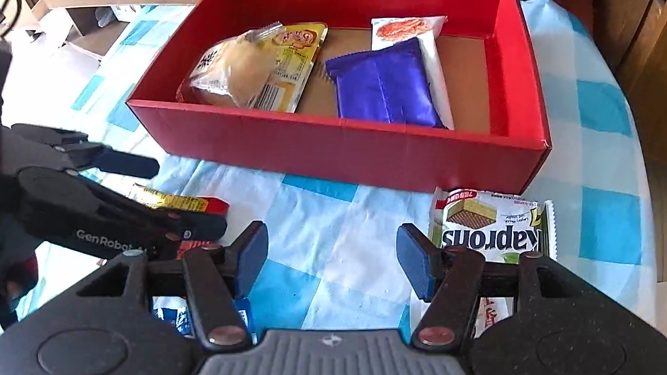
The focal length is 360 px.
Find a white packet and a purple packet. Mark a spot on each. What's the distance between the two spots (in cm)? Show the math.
White packet: at (390, 31), depth ≈ 29.6 cm
Purple packet: at (379, 85), depth ≈ 25.6 cm
Offset across the image ≈ 5.8 cm
Depth offset = 29.6 − 25.6 = 4.0 cm
Straight-line distance = √(offset across the image² + depth offset²) = √(5.8² + 4.0²) = 7.0 cm
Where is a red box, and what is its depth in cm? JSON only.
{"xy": [501, 159], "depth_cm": 18.0}
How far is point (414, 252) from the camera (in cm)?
10.8
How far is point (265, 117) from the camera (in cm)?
20.2
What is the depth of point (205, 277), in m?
0.076
